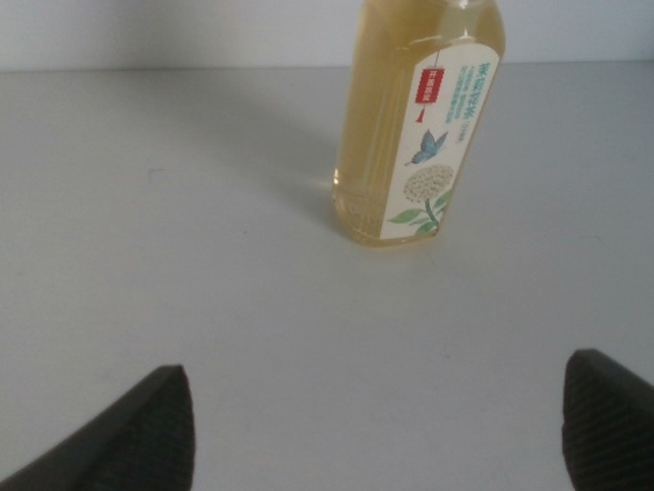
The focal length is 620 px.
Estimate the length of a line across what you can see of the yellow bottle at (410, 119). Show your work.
Actual size ≈ 6.4 cm
Opposite edges: (346, 109), (473, 129)
Size in pixels = √((473 - 346)² + (129 - 109)²) = 129 px
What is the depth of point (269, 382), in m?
0.28
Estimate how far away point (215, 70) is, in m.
0.47
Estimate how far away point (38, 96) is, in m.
0.41
